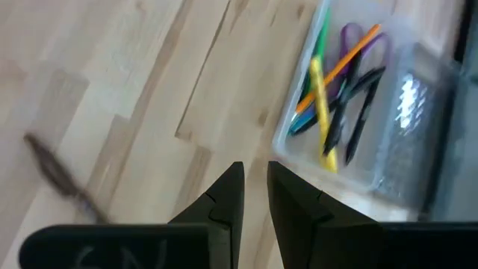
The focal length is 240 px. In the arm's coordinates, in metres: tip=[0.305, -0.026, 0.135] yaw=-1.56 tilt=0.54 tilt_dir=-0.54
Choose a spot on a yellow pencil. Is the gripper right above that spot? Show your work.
Yellow pencil: at (321, 112)
Going straight down, the gripper lands at: (205, 165)
Error right in the image ≈ 0.125 m
Error up in the image ≈ 0.058 m
Image right, in the arm's axes = (cos(yaw), sin(yaw)) = (cos(-1.56), sin(-1.56)) = (0.011, -1.000)
Image up, in the arm's axes = (-sin(yaw), cos(yaw)) = (1.000, 0.011)
Move = error right × image right + error up × image up = 0.125 × (0.011, -1.000) + 0.058 × (1.000, 0.011) = (0.059, -0.124) m
New position = tip + move = (0.305, -0.026) + (0.059, -0.124) = (0.364, -0.150) m
Length of the move = √(0.059² + (-0.124)²) = 0.137 m
Lined up (within 0.02 m)? 0.137 ≥ 0.02, so no
